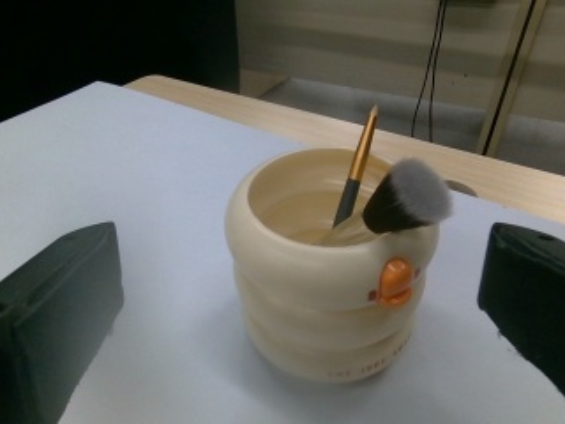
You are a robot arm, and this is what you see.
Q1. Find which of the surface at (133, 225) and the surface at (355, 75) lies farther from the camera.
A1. the surface at (355, 75)

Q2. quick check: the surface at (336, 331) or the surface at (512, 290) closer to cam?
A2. the surface at (512, 290)

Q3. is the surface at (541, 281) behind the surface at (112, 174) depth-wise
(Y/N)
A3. N

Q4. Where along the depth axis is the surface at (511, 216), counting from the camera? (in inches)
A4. 12.2in

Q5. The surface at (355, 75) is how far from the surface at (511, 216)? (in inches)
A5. 52.3in

